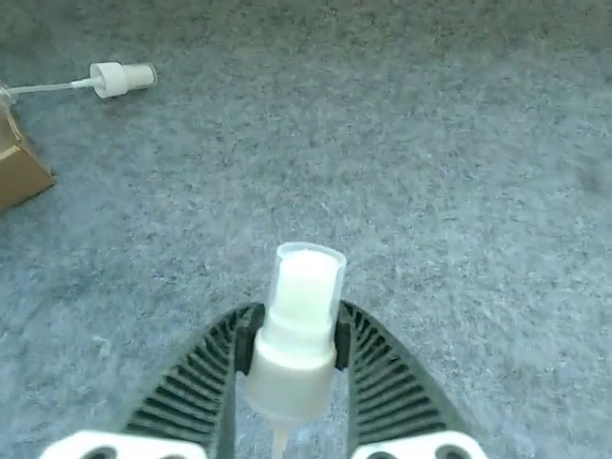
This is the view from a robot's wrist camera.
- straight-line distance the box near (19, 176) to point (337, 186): 7.8 in.
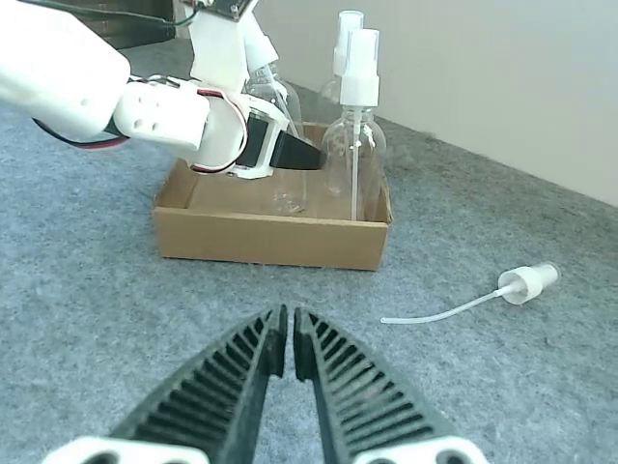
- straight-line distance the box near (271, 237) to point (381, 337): 3.7 in.
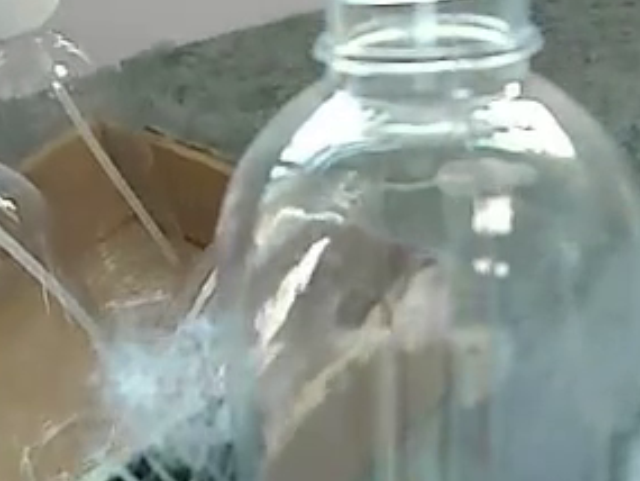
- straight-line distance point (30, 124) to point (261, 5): 8.0 in.
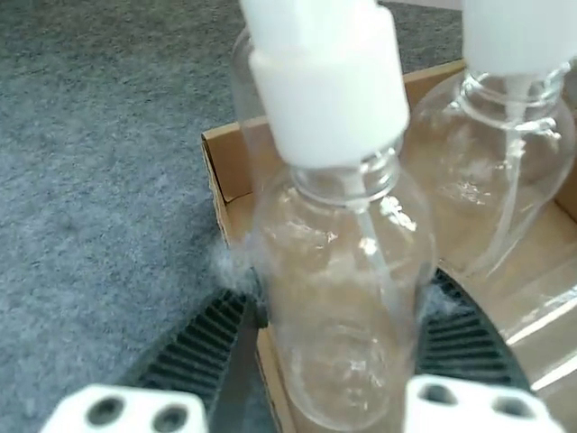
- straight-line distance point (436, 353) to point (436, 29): 10.5 in.
